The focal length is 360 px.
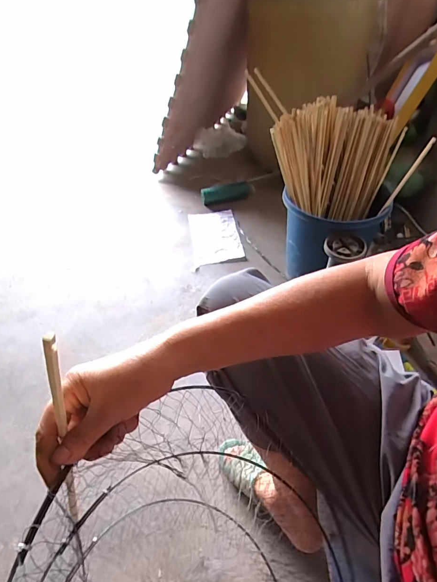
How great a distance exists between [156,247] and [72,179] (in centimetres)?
61.1

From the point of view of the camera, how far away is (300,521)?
555 mm

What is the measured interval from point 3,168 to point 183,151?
93.8 centimetres

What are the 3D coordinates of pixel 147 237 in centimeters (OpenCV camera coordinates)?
(-23.9, -18.0, 122.9)

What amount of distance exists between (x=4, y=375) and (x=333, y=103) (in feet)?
3.296

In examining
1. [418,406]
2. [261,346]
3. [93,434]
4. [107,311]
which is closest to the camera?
[93,434]

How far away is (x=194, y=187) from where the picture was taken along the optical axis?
1510mm

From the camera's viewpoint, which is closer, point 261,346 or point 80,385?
point 80,385

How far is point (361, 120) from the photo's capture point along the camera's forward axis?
875mm

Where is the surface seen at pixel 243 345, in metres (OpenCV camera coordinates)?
(0.023, 0.051, 0.335)

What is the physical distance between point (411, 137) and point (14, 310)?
4.482ft

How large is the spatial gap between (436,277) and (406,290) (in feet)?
0.089

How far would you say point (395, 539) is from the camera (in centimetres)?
33.6

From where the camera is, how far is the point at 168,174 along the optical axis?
1.502 m

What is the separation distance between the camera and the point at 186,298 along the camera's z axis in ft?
3.348

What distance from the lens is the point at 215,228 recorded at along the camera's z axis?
120.0 cm

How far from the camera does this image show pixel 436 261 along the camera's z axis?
0.280 metres

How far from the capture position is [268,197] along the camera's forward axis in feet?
4.309

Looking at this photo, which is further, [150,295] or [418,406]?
[150,295]

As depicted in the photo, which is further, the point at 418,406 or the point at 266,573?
the point at 266,573

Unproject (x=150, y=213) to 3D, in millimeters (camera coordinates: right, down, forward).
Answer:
(-251, -287, 1354)

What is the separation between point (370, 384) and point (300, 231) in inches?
20.31

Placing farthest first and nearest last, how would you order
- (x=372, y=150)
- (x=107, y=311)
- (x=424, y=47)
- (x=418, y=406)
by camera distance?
1. (x=424, y=47)
2. (x=107, y=311)
3. (x=372, y=150)
4. (x=418, y=406)
